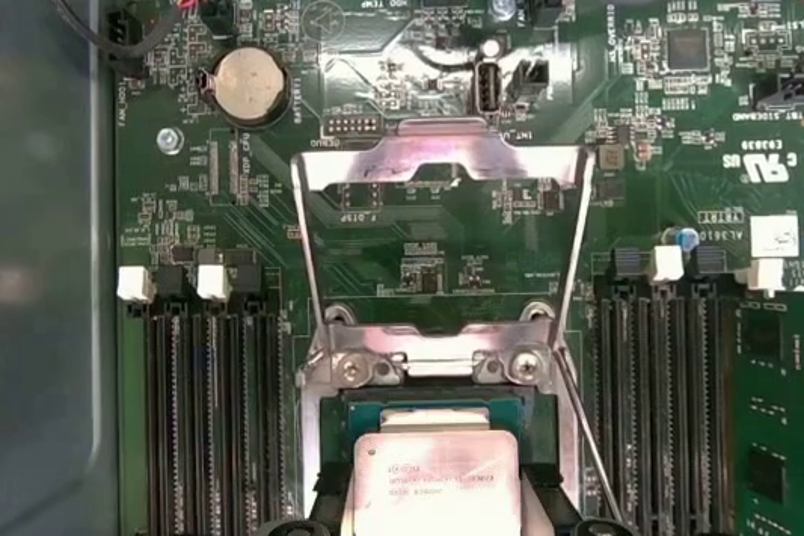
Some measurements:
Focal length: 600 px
- How broad is the chip at (687, 44)? [m]
- 0.011 m.
- How far into the scene is the chip at (687, 44), counting from the camera? [m]
- 0.167 m.
- Checking: how far is the green motherboard at (730, 113) from the chip at (687, 44)? [m]
- 0.023 m.
